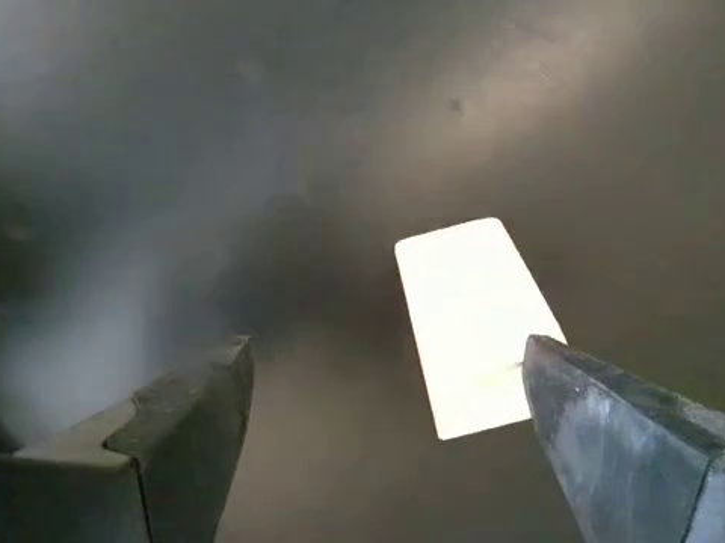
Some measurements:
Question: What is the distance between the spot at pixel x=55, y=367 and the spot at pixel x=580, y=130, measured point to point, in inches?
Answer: approximately 6.2 inches

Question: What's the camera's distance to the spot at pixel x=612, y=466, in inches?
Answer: approximately 3.0 inches

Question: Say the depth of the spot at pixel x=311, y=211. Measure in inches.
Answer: approximately 5.2 inches

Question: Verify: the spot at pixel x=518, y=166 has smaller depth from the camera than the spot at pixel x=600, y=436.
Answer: no

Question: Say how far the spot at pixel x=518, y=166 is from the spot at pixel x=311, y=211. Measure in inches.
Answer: approximately 2.2 inches

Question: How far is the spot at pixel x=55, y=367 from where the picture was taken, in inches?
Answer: approximately 5.2 inches

